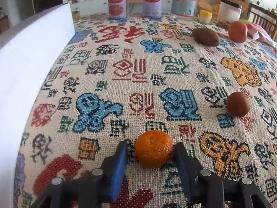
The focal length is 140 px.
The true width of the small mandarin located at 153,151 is 3 centimeters.
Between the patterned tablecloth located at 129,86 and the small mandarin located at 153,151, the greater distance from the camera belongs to the patterned tablecloth.
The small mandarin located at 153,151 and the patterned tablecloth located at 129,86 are 10 centimeters apart.
